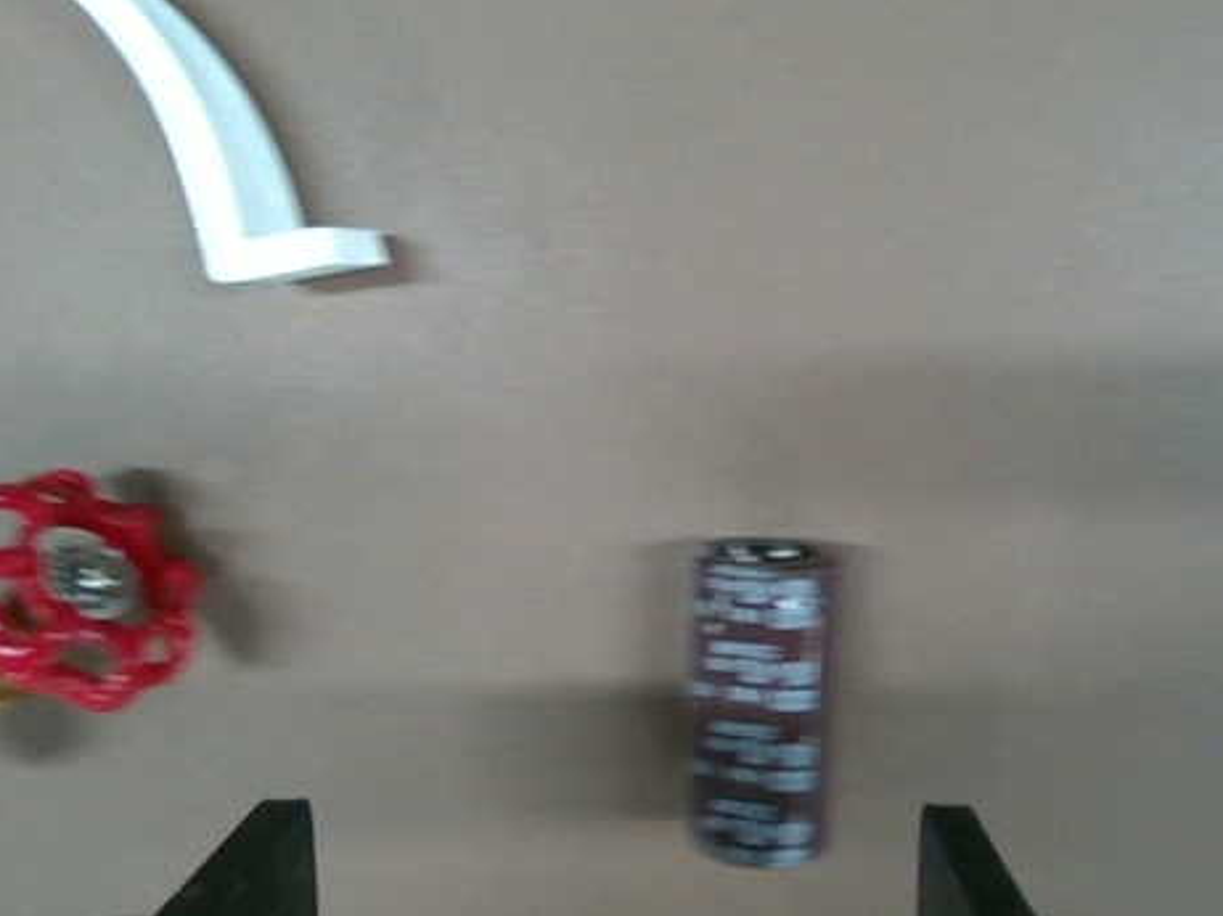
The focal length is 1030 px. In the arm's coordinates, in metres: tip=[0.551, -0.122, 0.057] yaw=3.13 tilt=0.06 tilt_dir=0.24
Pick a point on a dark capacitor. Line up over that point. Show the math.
Dark capacitor: pixel (763, 700)
Going straight down, the gripper lands at: (650, 721)
Gap right in the image: about 0.025 m
Gap up in the image: about 0.014 m
Image right, in the arm's axes = (cos(yaw), sin(yaw)) = (cos(3.13), sin(3.13)) = (-1.000, 0.012)
Image up, in the arm's axes = (-sin(yaw), cos(yaw)) = (-0.012, -1.000)
Move = gap right * image right + gap up * image up = 0.025 * (-1.000, 0.012) + 0.014 * (-0.012, -1.000) = (-0.025, -0.014) m
New position = tip + move = (0.551, -0.122) + (-0.025, -0.014) = (0.526, -0.136) m
Length of the move = sqrt((-0.025)^2 + (-0.014)^2) = 0.029 m
Already lined up (within 0.02 m)? 0.029 >= 0.02, so no
